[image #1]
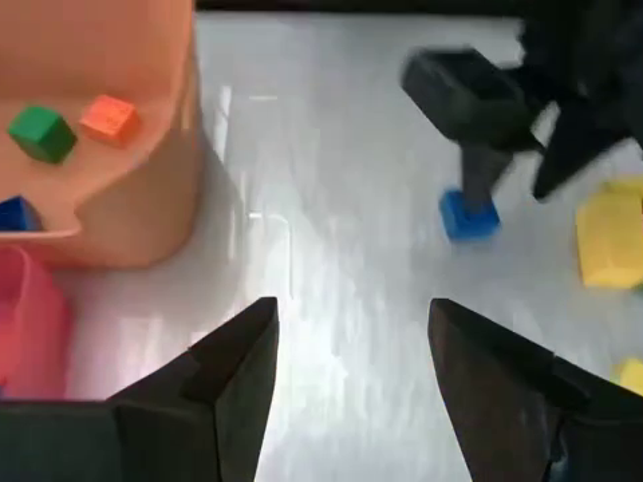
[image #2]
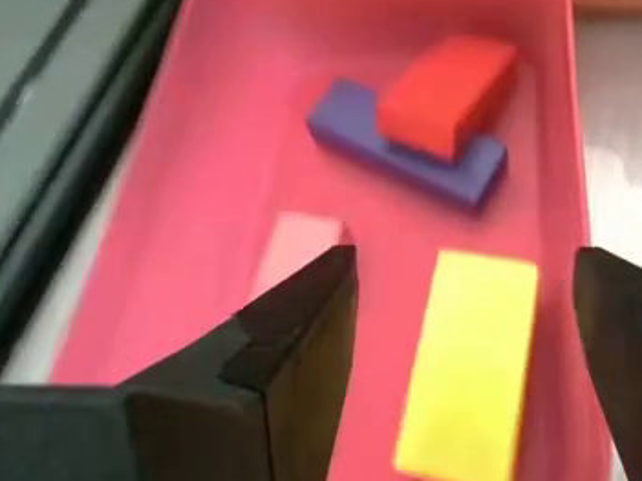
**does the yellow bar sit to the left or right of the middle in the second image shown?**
Right

